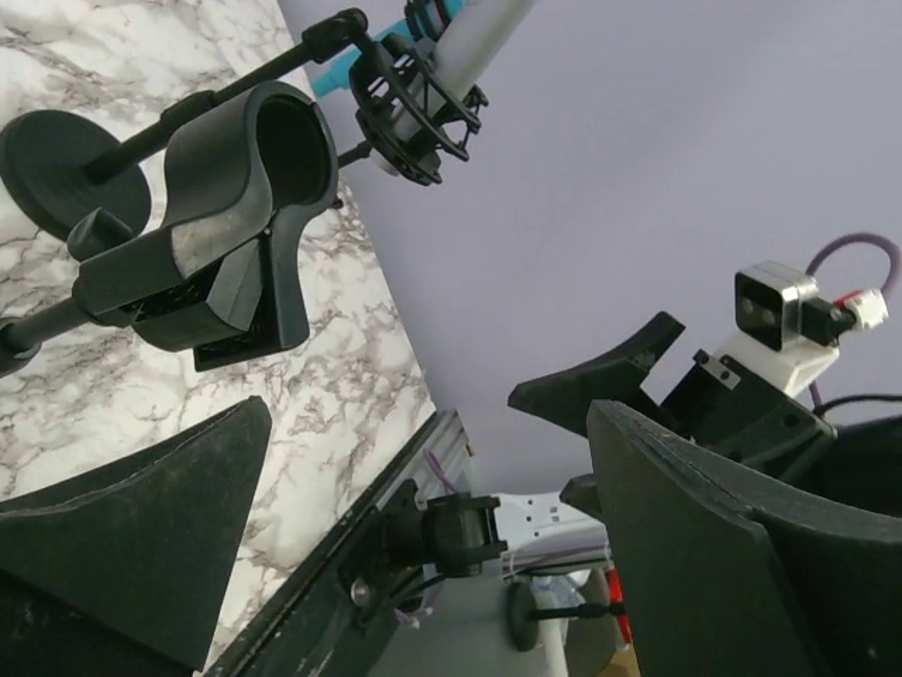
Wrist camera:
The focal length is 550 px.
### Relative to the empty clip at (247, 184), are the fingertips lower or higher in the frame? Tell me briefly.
The fingertips are lower in the frame.

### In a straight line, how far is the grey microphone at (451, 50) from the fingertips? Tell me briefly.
Close to 27.0 cm.

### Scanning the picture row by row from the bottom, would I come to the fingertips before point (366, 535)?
No.

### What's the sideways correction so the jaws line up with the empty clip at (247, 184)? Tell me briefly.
5.4 cm left to line up with the empty clip at (247, 184).

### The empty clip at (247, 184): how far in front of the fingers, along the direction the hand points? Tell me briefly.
Looks like 5.8 cm.

